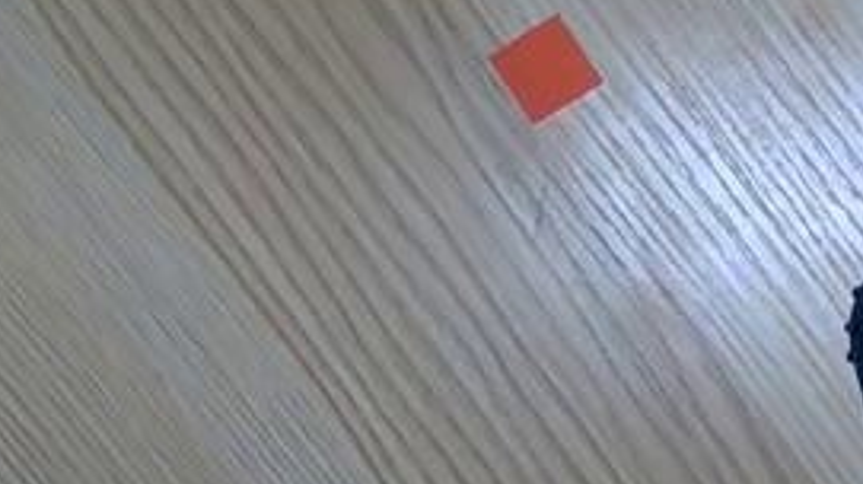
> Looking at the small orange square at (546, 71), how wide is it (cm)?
2.0 cm
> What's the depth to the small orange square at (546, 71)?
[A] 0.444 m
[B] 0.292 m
[B] 0.292 m
